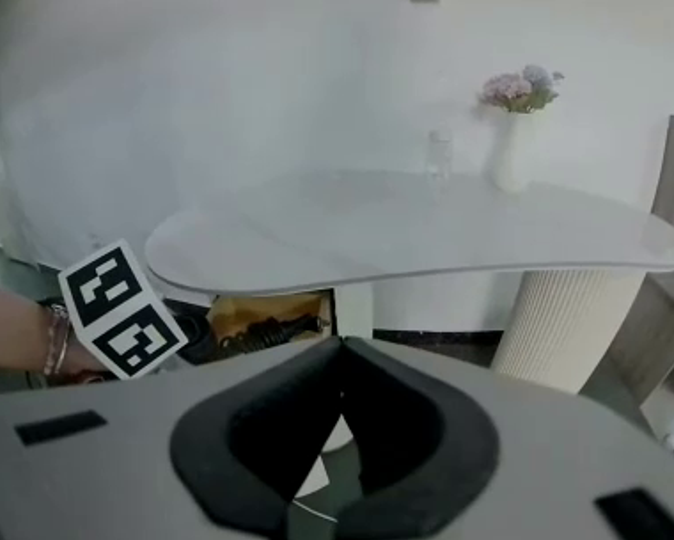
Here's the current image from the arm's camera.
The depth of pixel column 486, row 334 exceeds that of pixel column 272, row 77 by 17in.
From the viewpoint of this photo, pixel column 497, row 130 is 26in away.
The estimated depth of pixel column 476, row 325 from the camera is 44in.
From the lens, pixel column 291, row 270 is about 15in away.
